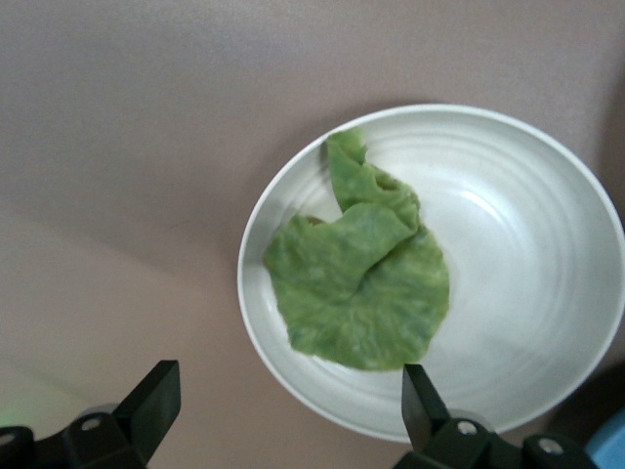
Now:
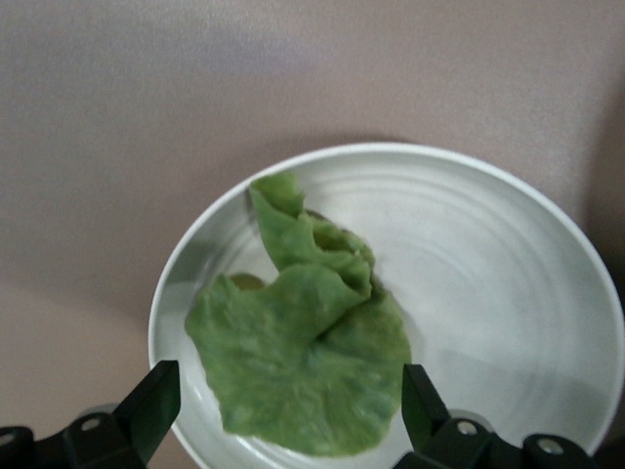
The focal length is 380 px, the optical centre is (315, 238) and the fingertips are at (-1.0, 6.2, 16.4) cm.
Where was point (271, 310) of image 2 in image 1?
[337, 242]
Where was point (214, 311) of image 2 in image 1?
[288, 246]
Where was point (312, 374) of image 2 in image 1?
[365, 300]
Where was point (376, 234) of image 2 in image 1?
[421, 183]
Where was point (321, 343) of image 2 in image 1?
[375, 273]
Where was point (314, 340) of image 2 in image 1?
[369, 270]
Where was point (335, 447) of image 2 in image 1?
[382, 363]
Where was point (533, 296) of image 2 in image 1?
[553, 235]
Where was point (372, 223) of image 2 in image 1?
[418, 173]
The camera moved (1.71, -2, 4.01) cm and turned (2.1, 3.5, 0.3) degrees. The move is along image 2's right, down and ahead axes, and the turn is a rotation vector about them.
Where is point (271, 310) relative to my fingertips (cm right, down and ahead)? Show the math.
In image 1: (337, 242)
Lens distortion: small
Corrected for the turn = (337, 242) rotated by (-2.1, -3.5, -0.3) degrees = (314, 256)
Parallax in y = 256 − 310 = -54 px
Pixels from centre = 256 − 238 = 18 px
Depth = (focal length × move down − pixels from centre × move ahead) ÷ parallax = (380 × (-2) − 18 × 4.01) ÷ (-54) = (-760 − 72.18) ÷ (-54) = -832.18 ÷ (-54) = 15.4 cm
Right of the camera = (x − centre x) × depth ÷ focal length = (271 − 315) × 15.4 ÷ 380 = -1.8 cm
Down from the camera = (y − centre y) × depth ÷ focal length = (310 − 238) × 15.4 ÷ 380 = 2.9 cm
From the fingertips = (right, down, depth) − fingertips = (-1.8, 2.9, 15.4) − (-1.0, 6.2, 16.4) = (-0.8, -3.3, -1.0) cm
Would closing now pinch that exact spot? no
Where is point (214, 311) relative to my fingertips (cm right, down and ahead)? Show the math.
In image 1: (288, 246)
Lens distortion: small
Corrected for the turn = (288, 246) rotated by (-2.1, -3.5, -0.3) degrees = (265, 260)
Parallax in x = 265 − 214 = 51 px
Pixels from centre = 265 − 315 = -50 px
Depth = (focal length × move right − pixels from centre × move ahead) ÷ parallax = (380 × 1.71 − (-50) × 4.01) ÷ 51 = (649.8 − (-200.5)) ÷ 51 = 850.3 ÷ 51 = 16.7 cm
Right of the camera = (x − centre x) × depth ÷ focal length = (214 − 315) × 16.7 ÷ 380 = -4.4 cm
Down from the camera = (y − centre y) × depth ÷ focal length = (311 − 238) × 16.7 ÷ 380 = 3.2 cm
From the fingertips = (right, down, depth) − fingertips = (-4.4, 3.2, 16.7) − (-1.0, 6.2, 16.4) = (-3.4, -3.0, 0.3) cm
Would closing now pinch that exact spot? no
